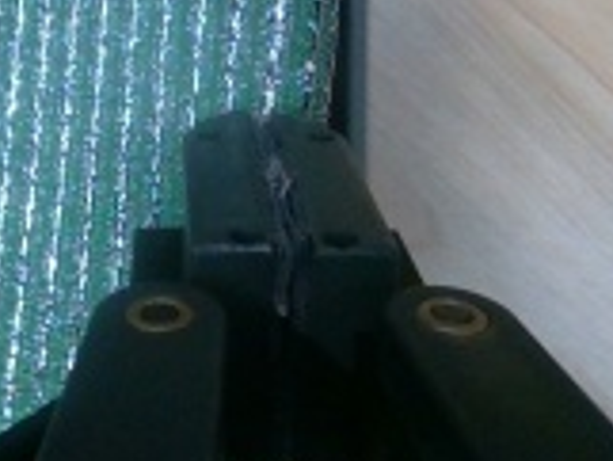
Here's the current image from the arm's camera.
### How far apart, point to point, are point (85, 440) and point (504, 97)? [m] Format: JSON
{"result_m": 0.144}

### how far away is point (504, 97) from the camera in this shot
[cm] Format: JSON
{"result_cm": 18.4}

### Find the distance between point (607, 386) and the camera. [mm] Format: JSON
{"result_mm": 183}

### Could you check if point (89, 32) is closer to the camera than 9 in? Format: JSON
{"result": true}

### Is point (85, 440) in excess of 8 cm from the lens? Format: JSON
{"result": false}

